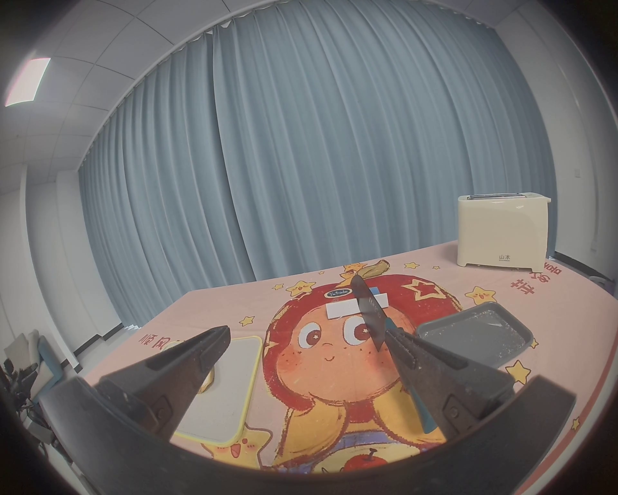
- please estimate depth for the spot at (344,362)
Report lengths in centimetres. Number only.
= 19.8
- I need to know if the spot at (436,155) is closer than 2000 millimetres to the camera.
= Yes
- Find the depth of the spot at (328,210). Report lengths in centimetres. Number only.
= 96.6
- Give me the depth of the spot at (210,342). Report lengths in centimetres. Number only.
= 7.3
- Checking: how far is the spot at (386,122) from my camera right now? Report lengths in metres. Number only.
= 0.764
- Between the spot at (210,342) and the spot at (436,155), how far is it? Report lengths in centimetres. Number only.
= 126.4
